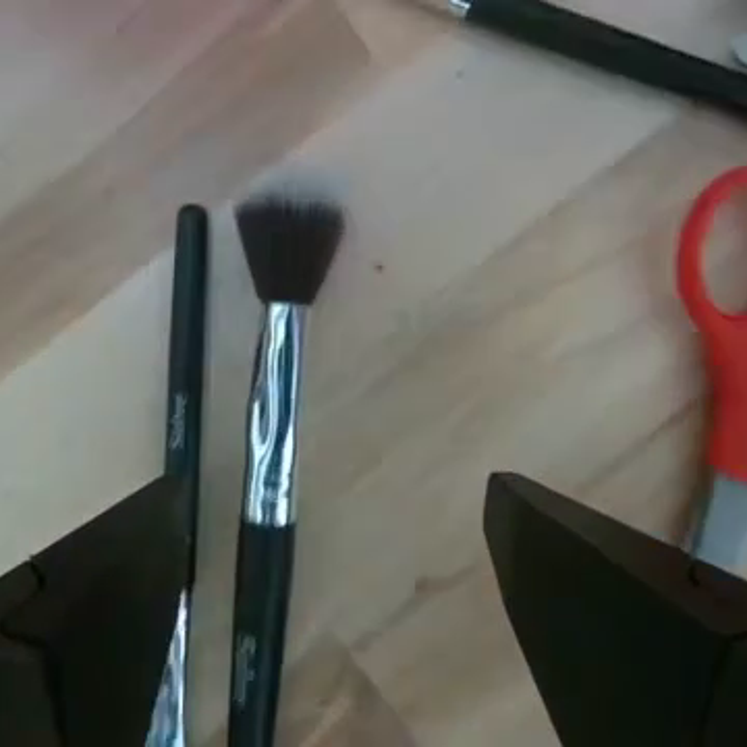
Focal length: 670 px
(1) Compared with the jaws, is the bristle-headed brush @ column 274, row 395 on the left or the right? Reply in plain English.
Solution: Left, judging by the image.
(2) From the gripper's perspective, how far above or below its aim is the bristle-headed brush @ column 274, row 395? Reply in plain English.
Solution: About 0.4 cm up.
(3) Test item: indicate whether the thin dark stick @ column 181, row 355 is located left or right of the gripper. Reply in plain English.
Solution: Left, as far as I can tell.
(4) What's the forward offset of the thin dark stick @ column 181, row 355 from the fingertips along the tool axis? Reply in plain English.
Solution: Close to 3.9 cm.
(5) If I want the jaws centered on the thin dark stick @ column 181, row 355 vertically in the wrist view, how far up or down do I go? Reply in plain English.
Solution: Just 1.1 cm up.
